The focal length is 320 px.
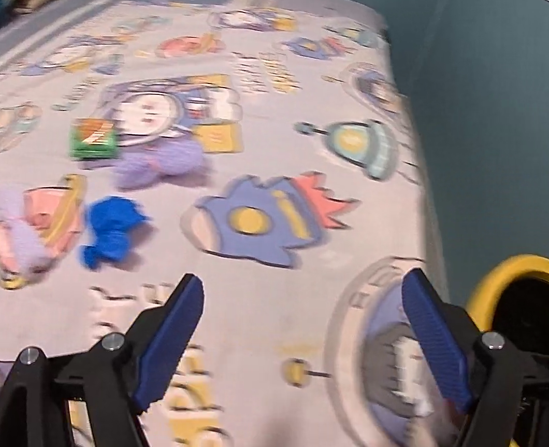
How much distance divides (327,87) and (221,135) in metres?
0.266

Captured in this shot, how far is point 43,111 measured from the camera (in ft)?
1.570

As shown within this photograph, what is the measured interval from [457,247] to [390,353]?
73.1cm

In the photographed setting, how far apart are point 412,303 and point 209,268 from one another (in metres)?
0.255

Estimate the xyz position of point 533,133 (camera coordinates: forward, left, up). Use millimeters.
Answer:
(554, -616, 204)

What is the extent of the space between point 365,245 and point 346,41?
0.699 m

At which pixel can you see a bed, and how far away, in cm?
[251, 349], 28.2 cm

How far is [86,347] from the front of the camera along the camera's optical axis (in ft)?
0.832

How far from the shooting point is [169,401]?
23.7 cm

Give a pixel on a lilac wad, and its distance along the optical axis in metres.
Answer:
(161, 166), 0.390 metres

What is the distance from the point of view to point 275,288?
32.6 cm

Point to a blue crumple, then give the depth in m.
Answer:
(113,227), 0.314 m

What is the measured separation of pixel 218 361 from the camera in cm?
27.1

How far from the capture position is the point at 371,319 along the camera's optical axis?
309mm

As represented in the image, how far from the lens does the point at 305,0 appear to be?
1104 mm

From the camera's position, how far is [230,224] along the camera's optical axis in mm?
373

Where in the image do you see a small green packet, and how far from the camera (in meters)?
(95, 139), 0.405 meters

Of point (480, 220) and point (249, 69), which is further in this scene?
point (480, 220)

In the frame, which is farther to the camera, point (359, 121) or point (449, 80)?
point (449, 80)

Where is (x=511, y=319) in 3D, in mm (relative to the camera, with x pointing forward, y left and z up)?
(338, -323, -144)

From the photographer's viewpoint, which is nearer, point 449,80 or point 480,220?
point 480,220
